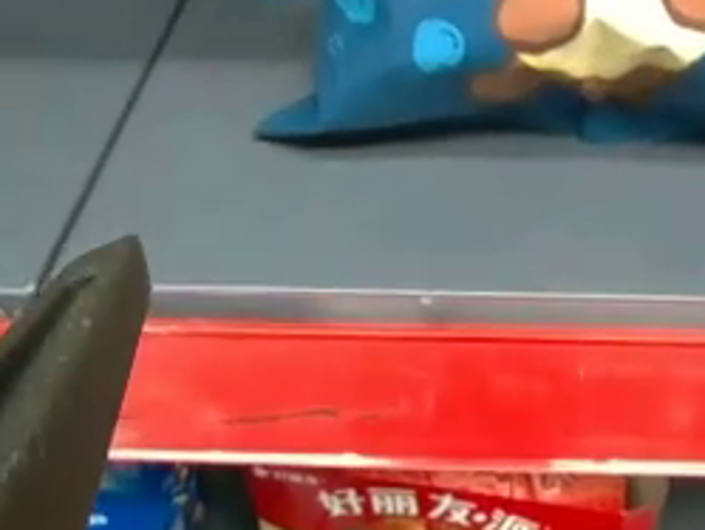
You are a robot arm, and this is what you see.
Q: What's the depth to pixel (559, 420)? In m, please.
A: 0.230 m
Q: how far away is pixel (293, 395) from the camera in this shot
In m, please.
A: 0.240 m
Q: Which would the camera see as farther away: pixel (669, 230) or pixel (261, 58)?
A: pixel (261, 58)
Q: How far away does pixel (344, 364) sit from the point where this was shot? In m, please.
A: 0.235 m
